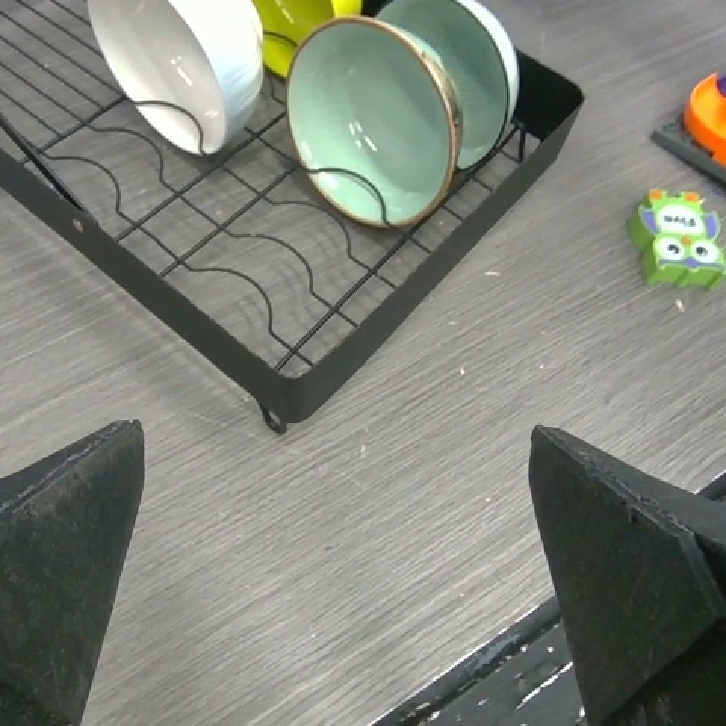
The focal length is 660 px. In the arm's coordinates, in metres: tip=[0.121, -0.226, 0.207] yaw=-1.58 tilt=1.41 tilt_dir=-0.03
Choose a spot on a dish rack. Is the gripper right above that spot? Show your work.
Dish rack: pixel (285, 288)
Going straight down, the gripper lands at: (295, 609)
Gap right in the image: about -0.014 m
Gap up in the image: about 0.187 m
Image right, in the arm's axes = (cos(yaw), sin(yaw)) = (cos(-1.58), sin(-1.58)) = (-0.009, -1.000)
Image up, in the arm's axes = (-sin(yaw), cos(yaw)) = (1.000, -0.009)
Move = gap right * image right + gap up * image up = -0.014 * (-0.009, -1.000) + 0.187 * (1.000, -0.009) = (0.187, 0.012) m
Target = tip + move = (0.121, -0.226) + (0.187, 0.012) = (0.308, -0.214) m
Length of the move = sqrt(0.187^2 + 0.012^2) = 0.187 m
Lined up (within 0.02 m)? 0.187 >= 0.02, so no
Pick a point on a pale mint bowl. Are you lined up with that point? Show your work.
Pale mint bowl: pixel (374, 109)
Going straight down, the gripper lands at: (295, 609)
Gap right in the image: about 0.034 m
Gap up in the image: about 0.279 m
Image right, in the arm's axes = (cos(yaw), sin(yaw)) = (cos(-1.58), sin(-1.58)) = (-0.009, -1.000)
Image up, in the arm's axes = (-sin(yaw), cos(yaw)) = (1.000, -0.009)
Move = gap right * image right + gap up * image up = 0.034 * (-0.009, -1.000) + 0.279 * (1.000, -0.009) = (0.279, -0.037) m
Target = tip + move = (0.121, -0.226) + (0.279, -0.037) = (0.400, -0.263) m
Length of the move = sqrt(0.279^2 + (-0.037)^2) = 0.281 m
Lined up (within 0.02 m)? 0.281 >= 0.02, so no
